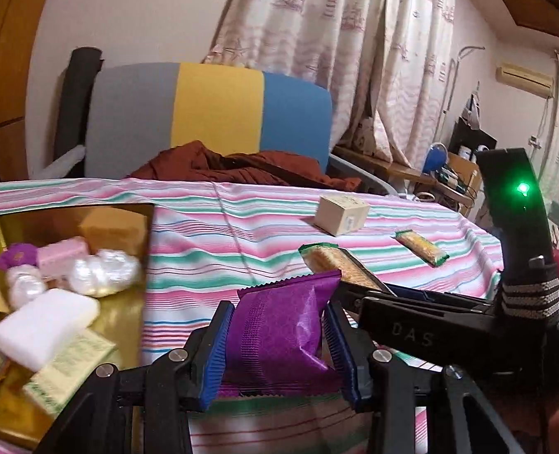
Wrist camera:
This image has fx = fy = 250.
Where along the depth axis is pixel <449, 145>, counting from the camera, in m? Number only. 2.020
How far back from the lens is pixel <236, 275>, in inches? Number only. 10.1
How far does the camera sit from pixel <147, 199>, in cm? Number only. 37.0
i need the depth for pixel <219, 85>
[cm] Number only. 91.2
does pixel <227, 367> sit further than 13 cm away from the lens No
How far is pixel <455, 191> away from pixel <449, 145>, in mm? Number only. 787
